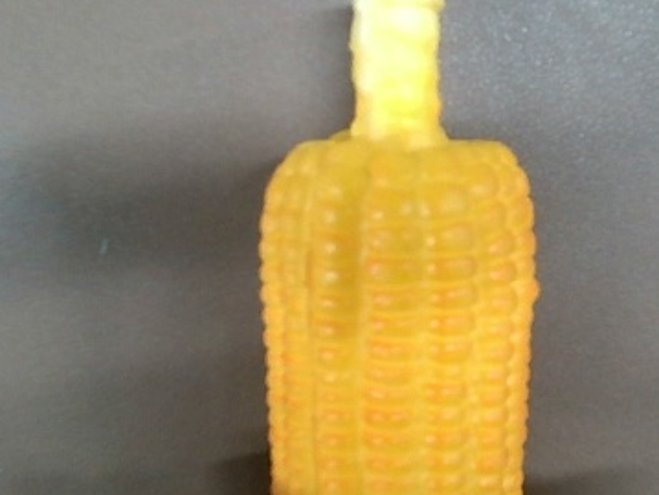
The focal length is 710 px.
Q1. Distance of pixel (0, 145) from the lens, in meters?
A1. Estimated at 0.154 m.

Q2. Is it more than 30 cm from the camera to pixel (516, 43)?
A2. No

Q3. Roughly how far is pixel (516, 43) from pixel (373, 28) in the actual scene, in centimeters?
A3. Roughly 3.5 cm in a straight line.

